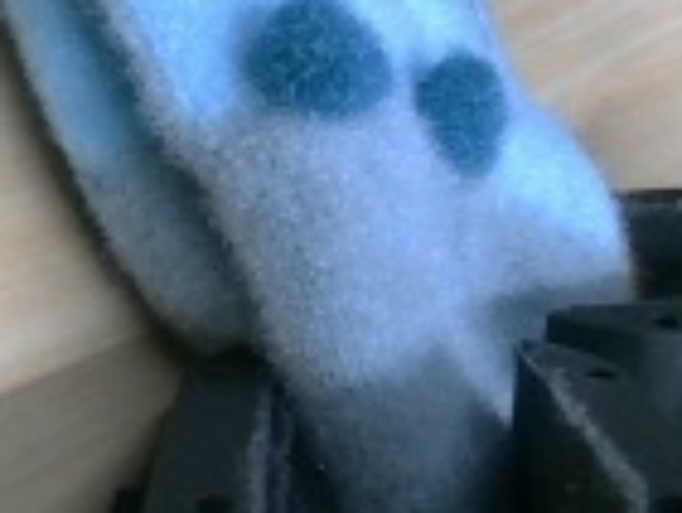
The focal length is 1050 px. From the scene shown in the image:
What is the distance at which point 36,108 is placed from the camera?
0.336 feet

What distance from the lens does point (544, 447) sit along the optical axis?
8.9 centimetres

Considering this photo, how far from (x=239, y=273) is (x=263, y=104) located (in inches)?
0.63

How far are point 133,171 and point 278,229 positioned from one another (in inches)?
0.58

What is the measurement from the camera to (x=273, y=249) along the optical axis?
0.099 meters

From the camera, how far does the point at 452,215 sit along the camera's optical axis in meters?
0.114

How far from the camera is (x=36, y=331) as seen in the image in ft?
0.312

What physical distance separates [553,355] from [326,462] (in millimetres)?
23

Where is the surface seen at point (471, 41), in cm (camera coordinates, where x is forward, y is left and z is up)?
(12.3, -1.5, 2.4)

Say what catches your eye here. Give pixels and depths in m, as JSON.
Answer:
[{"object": "glove", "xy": [321, 99], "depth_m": 0.100}]

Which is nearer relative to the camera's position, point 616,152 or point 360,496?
point 360,496

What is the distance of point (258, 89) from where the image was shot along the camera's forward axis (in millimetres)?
99

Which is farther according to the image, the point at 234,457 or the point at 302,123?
the point at 302,123

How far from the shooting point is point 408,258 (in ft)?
0.339

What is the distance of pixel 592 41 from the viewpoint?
0.230 m

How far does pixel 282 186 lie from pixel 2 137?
0.087 ft

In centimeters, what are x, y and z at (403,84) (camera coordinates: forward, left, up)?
(11.0, -0.6, 1.7)

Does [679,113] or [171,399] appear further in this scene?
[679,113]
